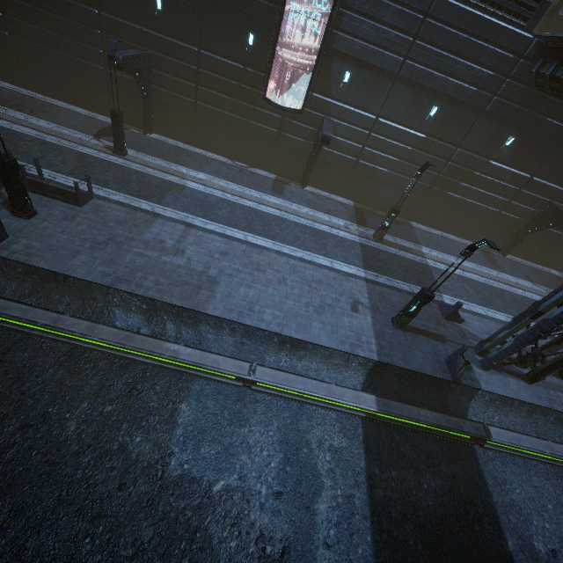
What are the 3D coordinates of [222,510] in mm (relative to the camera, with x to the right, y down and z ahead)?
(-1687, 6509, 7996)

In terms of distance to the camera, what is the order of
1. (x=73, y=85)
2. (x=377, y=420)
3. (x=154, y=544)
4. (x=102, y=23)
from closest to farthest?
1. (x=154, y=544)
2. (x=377, y=420)
3. (x=102, y=23)
4. (x=73, y=85)

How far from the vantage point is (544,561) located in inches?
372

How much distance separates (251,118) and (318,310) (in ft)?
48.0

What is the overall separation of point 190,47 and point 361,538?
2503 cm

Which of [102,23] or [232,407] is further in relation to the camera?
[102,23]

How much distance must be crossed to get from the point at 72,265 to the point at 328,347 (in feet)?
35.0

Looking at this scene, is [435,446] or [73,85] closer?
[435,446]

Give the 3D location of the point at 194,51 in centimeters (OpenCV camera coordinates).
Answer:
(-533, -1416, 1733)

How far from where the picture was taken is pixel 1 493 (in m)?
7.01

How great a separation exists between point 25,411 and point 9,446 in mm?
924

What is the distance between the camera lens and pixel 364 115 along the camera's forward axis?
1859 centimetres

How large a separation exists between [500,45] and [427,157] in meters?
6.33

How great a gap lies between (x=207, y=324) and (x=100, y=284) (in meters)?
4.26

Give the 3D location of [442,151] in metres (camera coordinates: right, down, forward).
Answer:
(11.12, -8.99, 19.50)

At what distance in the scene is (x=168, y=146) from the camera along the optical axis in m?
20.2

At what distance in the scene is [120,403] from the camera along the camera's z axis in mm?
9117

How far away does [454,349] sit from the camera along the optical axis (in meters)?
13.9

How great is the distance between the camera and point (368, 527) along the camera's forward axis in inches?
343

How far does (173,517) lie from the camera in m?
7.61

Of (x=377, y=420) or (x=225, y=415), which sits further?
(x=377, y=420)

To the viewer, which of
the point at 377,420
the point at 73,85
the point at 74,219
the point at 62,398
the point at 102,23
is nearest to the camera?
the point at 62,398

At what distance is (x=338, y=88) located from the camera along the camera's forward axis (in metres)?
17.9
